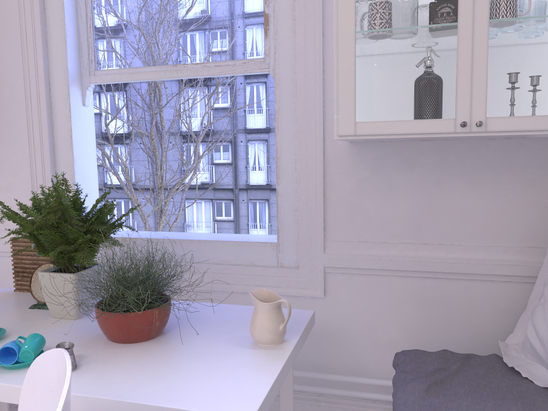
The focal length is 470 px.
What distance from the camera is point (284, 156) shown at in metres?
2.03

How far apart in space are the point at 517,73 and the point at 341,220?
850 mm

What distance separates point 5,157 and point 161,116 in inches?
56.5

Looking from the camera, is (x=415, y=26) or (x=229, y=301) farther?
(x=229, y=301)

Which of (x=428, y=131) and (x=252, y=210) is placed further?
(x=252, y=210)

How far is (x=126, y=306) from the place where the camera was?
1452 mm

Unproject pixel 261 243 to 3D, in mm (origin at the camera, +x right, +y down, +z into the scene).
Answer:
(-56, 167, 2100)

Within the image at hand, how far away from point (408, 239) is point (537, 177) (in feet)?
1.70

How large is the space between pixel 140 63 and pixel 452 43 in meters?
1.48

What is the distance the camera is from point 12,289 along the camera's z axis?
2.08 meters

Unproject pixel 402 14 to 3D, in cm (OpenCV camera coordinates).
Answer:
(39, -58, 144)

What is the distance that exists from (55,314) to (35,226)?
1.13 ft

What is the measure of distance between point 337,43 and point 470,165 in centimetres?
72

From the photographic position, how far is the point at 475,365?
1576 mm

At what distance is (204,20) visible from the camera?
7.13 ft

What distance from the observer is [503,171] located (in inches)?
69.9

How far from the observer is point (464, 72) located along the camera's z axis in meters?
1.41

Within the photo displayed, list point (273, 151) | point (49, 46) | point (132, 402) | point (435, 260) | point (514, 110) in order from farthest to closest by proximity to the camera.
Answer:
point (273, 151), point (49, 46), point (435, 260), point (514, 110), point (132, 402)

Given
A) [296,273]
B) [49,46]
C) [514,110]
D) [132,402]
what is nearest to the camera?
[132,402]

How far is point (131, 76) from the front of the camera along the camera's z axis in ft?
7.50

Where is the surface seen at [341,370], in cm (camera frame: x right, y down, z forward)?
(29, 71, 203)

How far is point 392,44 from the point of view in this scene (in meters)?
1.46
